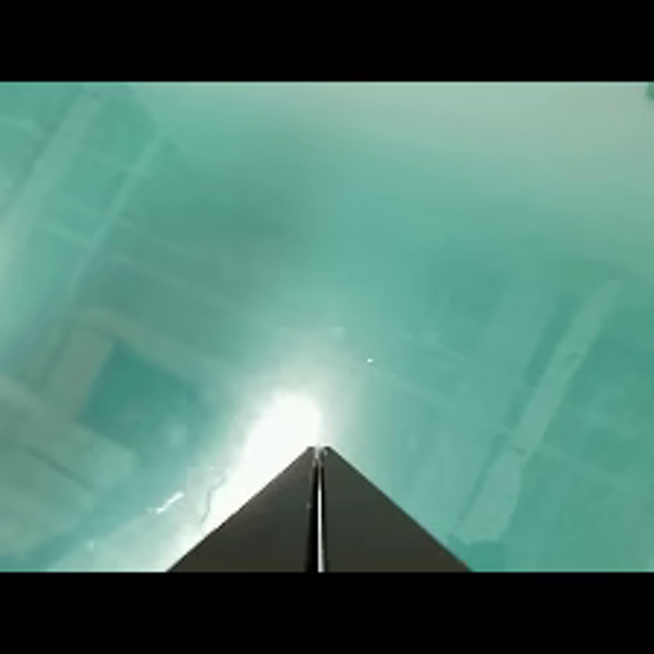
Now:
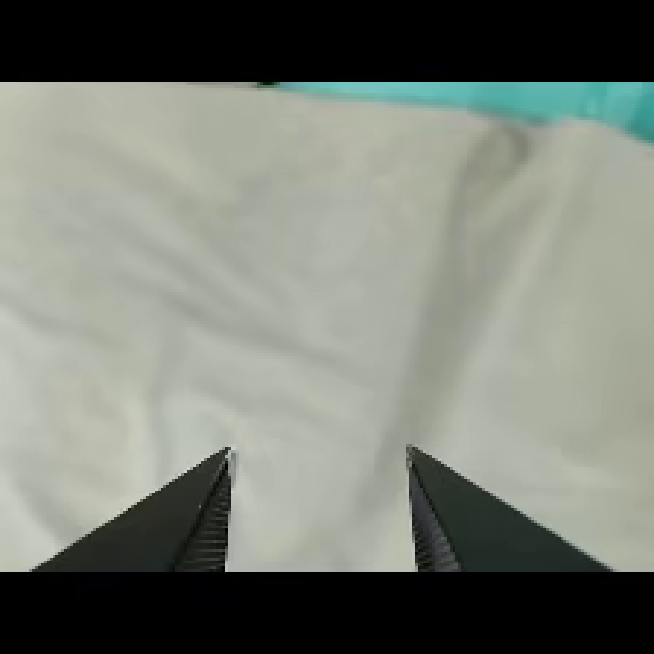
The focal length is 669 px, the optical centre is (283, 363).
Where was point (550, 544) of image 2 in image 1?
on the gripper
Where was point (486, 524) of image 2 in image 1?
on the gripper
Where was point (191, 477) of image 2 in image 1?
on the gripper
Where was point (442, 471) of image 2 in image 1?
on the gripper
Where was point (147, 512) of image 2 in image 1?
on the gripper
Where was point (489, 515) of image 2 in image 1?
on the gripper
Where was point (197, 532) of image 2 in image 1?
on the gripper
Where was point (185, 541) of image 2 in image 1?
on the gripper
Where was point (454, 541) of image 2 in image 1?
on the gripper
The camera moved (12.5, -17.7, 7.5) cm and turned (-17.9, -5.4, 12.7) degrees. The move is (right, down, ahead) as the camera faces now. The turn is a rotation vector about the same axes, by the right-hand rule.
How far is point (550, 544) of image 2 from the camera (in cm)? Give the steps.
In image 1: it moves with the camera, so can't triangulate
Estimated depth ≈ 11.6 cm
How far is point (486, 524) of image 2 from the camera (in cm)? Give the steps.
In image 1: it moves with the camera, so can't triangulate
Estimated depth ≈ 12.5 cm
